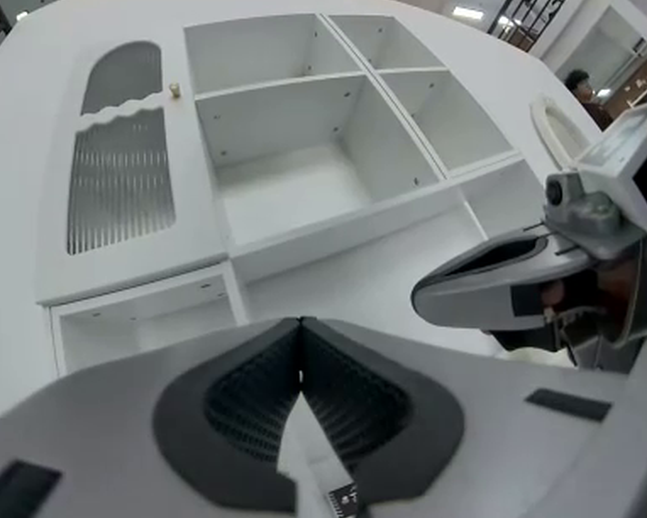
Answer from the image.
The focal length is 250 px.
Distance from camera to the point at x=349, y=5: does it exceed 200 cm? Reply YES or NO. NO
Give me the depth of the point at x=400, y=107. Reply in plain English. It's about 47.6 cm away.
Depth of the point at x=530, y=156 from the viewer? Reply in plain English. The depth is 91.4 cm.
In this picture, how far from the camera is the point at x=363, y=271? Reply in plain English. 64.0 cm, roughly.
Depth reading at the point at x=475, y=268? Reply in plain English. It's about 17.3 cm away.
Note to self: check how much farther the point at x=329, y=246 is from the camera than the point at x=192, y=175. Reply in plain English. 17.5 cm farther.
